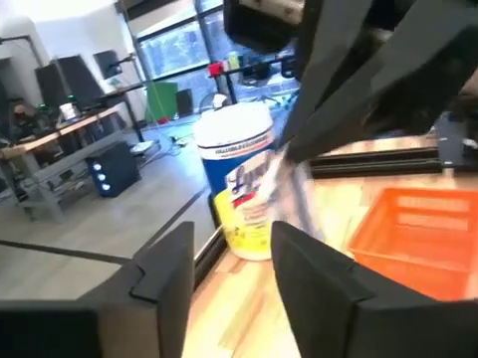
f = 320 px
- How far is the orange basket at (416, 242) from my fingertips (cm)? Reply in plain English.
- Approximately 40.6 cm.
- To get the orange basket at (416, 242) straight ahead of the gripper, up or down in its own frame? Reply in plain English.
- Move the gripper down.
